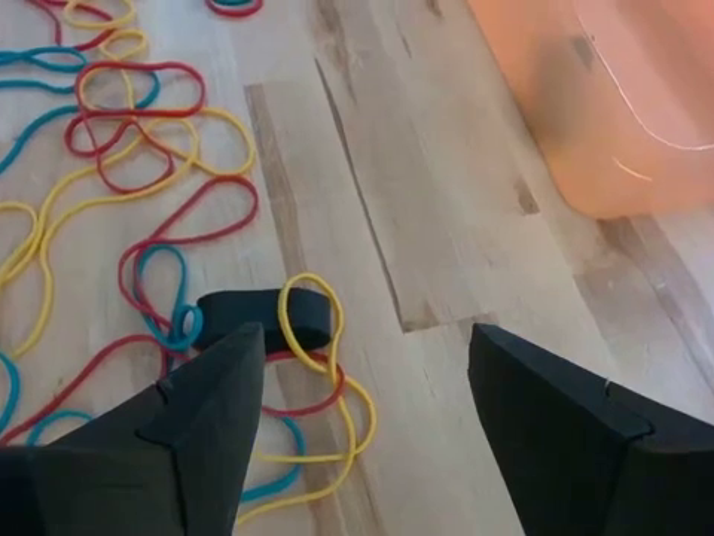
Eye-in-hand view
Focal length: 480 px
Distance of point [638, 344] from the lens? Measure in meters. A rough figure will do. 0.22
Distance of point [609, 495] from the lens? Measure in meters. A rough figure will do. 0.07
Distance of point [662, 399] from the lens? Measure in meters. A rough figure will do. 0.21
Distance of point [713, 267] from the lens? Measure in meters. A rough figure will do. 0.24
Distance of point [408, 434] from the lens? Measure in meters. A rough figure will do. 0.20
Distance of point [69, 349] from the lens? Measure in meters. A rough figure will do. 0.20
